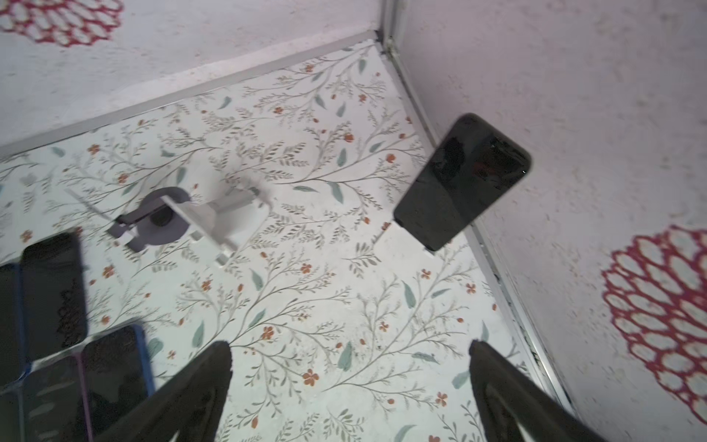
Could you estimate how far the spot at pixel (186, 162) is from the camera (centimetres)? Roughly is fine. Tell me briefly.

Estimated at 39 cm.

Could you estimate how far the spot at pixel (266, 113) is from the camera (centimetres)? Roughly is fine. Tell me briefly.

Estimated at 41 cm.

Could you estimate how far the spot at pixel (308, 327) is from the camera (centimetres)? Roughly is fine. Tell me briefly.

Estimated at 33 cm.

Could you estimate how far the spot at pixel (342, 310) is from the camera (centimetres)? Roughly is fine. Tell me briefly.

Estimated at 33 cm.

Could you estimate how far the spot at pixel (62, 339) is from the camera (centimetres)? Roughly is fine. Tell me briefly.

Estimated at 32 cm.

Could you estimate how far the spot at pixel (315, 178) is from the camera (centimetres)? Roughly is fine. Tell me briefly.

Estimated at 38 cm.

